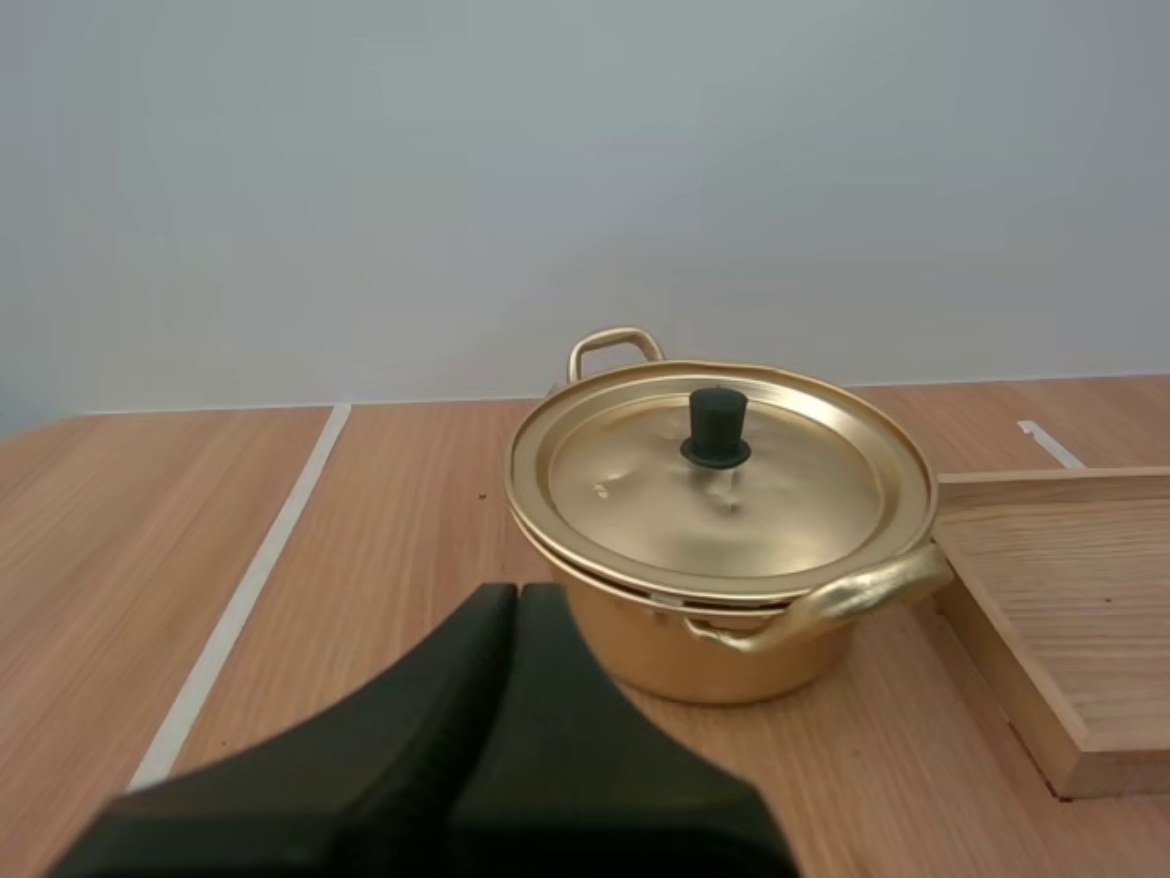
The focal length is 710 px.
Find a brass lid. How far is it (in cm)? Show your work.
Location: (827, 492)
Opposite edges: (520, 427), (923, 538)
Size in pixels = √((923 - 520)² + (538 - 427)²) = 418 px
Real size ≈ 16.5 cm
Depth = focal length · real size / size in pixels = 710 · 16.5 / 418 = 28.0 cm
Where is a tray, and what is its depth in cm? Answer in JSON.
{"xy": [1057, 599], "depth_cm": 30.5}
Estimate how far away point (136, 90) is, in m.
0.385
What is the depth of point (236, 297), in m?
0.449
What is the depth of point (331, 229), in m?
0.430
